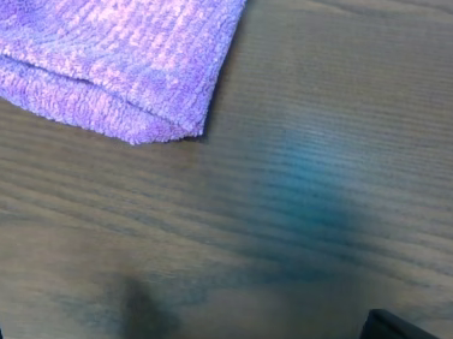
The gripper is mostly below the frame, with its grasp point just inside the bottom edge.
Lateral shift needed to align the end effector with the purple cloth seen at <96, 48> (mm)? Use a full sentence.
For the fingers to line up with the purple cloth seen at <96, 48>, the hand should shift 42 millimeters left.
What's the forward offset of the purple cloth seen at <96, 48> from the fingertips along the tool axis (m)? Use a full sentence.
Looking down the gripper's axis, the fingertips are behind the purple cloth seen at <96, 48> by 0.157 meters.
